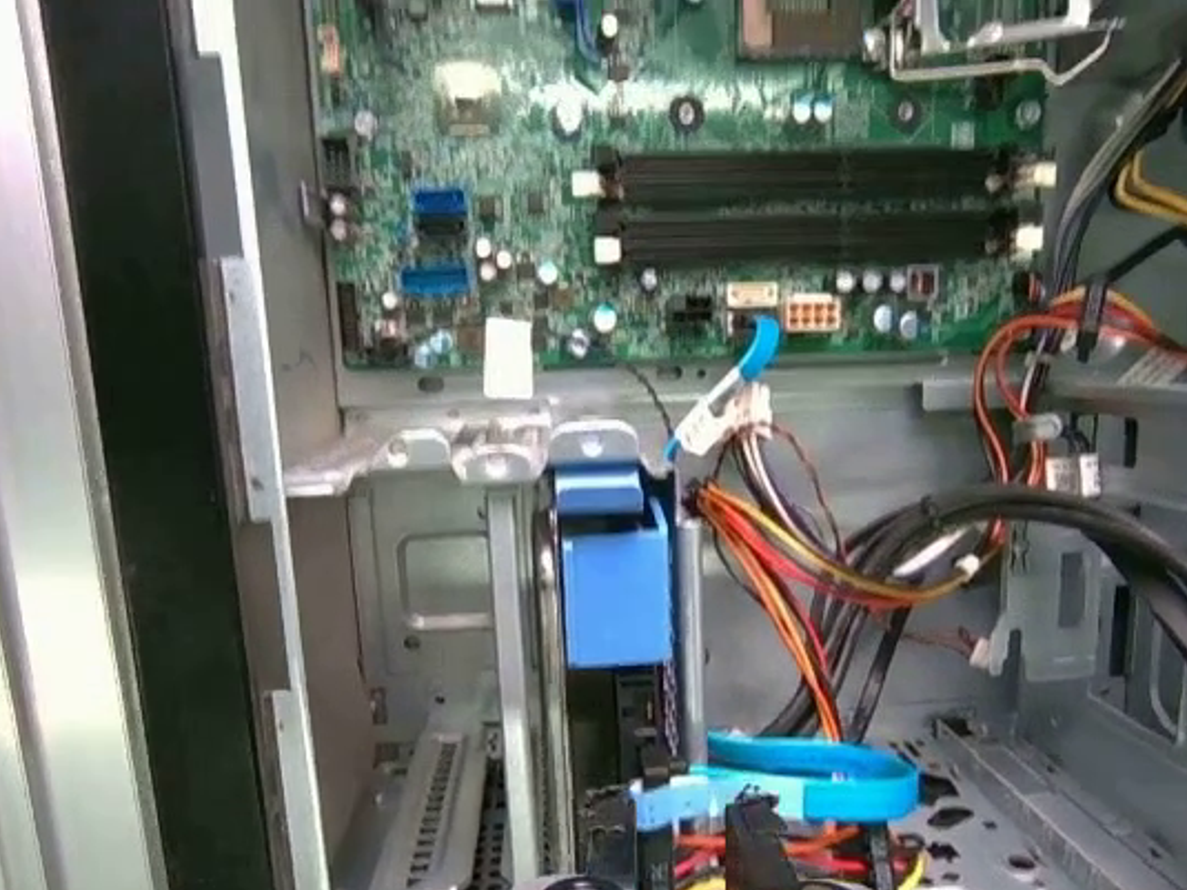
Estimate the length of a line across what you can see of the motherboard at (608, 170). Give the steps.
Physical size ≈ 23.1 cm
Edges: (320, 170), (1026, 170)
Size in the image = 1026 − 320 = 706 px
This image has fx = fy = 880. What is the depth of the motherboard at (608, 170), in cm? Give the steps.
Distance = focal length × physical size / size in the image = 880 × 23.1 / 706 = 28.8 cm
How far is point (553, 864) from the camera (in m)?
0.189
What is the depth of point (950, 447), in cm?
33.1
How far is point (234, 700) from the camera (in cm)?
15.3
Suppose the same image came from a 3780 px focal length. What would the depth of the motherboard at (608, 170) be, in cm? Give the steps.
Distance = focal length × physical size / size in the image = 3780 × 23.1 / 706 = 123.7 cm
